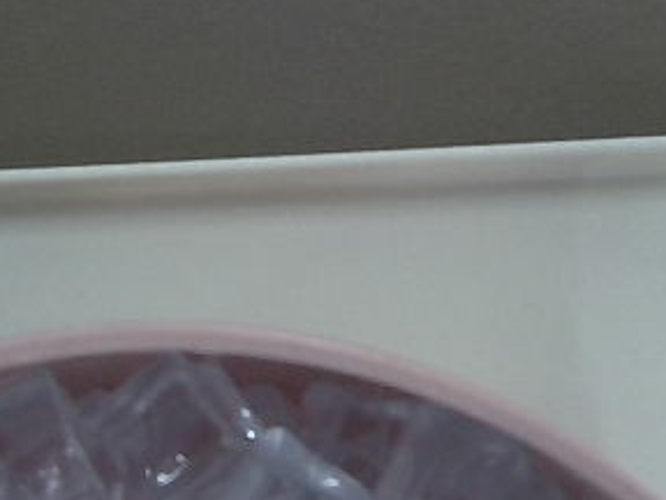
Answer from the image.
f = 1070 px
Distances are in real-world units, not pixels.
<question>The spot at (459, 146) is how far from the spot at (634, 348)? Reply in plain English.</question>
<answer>58 millimetres or so.</answer>
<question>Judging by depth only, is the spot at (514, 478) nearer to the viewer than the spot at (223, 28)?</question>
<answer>Yep</answer>
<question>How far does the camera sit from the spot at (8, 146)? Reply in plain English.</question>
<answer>It's about 236 millimetres away.</answer>
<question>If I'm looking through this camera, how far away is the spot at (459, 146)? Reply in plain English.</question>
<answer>232 millimetres or so.</answer>
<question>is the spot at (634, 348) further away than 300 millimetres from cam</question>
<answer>Nope</answer>
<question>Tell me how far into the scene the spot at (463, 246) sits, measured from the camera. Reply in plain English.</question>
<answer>Approximately 236 millimetres.</answer>
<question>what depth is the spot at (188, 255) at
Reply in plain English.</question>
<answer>About 236 millimetres from the camera.</answer>
